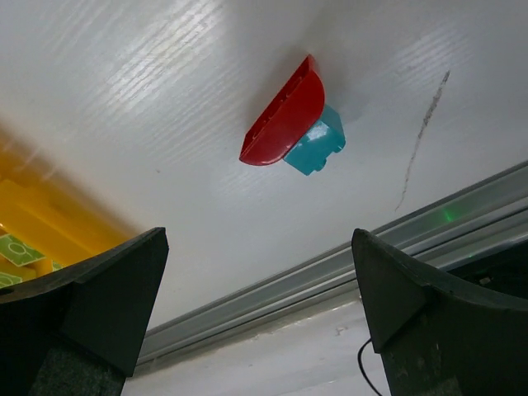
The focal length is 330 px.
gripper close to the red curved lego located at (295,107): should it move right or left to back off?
left

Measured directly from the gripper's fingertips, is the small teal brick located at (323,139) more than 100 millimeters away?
nope

